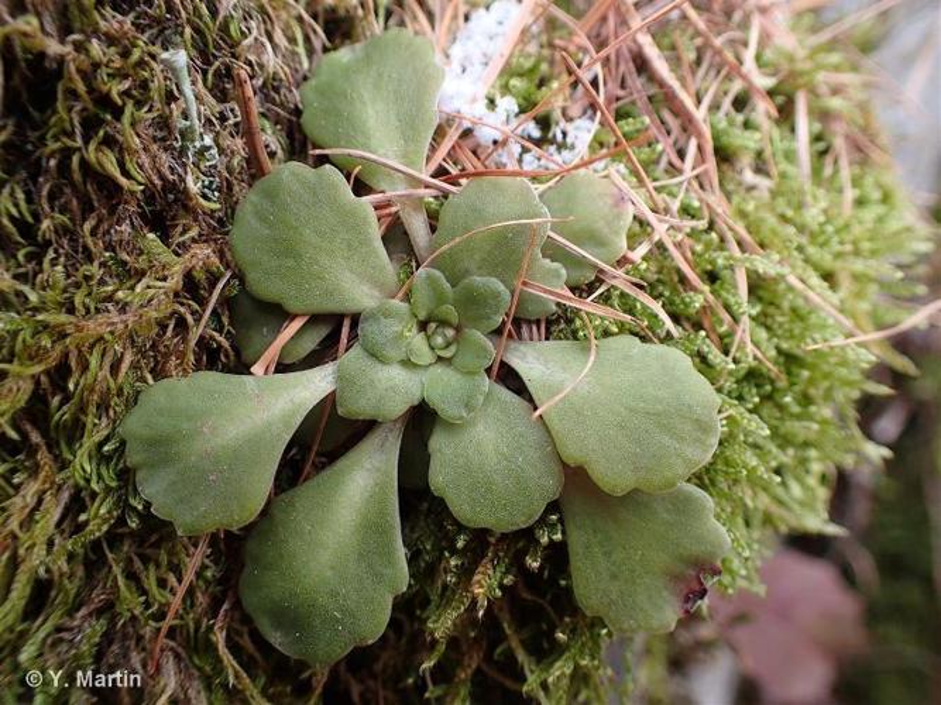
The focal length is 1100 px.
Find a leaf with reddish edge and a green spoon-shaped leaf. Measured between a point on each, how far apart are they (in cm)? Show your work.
Leaf with reddish edge: pixel (639, 552), depth ≈ 11.2 cm
Green spoon-shaped leaf: pixel (329, 554), depth ≈ 11.1 cm
Gap across the image ≈ 3.1 cm
Depth gap = 11.2 - 11.1 = 0.1 cm
Total distance = √(gap across the image² + depth gap²) = √(3.1² + 0.1²) = 3.1 cm
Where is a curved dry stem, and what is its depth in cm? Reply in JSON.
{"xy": [580, 374], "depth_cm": 11.2}
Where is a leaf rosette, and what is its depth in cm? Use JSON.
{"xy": [438, 370], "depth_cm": 11.5}
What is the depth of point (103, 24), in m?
0.107
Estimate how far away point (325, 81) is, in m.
0.121
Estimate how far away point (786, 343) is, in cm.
13.3
